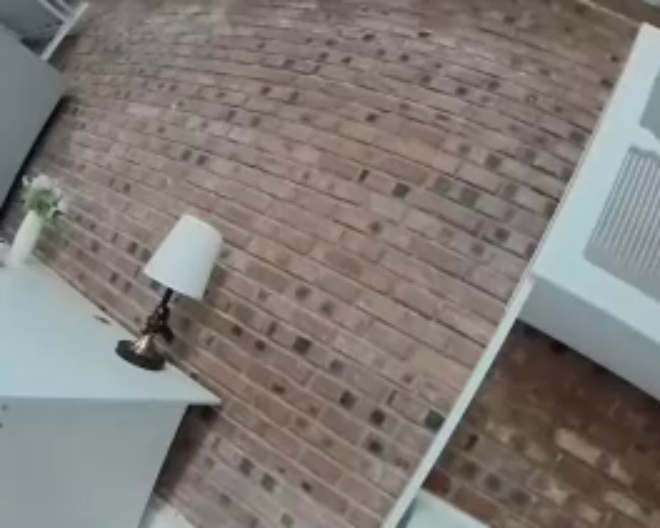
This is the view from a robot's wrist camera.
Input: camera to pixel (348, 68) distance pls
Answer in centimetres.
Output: about 121.5 centimetres
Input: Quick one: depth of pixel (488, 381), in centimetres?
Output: about 77.7 centimetres
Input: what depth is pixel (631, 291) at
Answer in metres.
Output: about 0.474 metres
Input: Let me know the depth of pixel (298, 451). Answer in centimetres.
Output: about 86.2 centimetres
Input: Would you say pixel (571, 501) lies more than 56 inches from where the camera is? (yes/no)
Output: no
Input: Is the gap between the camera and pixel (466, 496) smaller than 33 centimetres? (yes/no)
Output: no
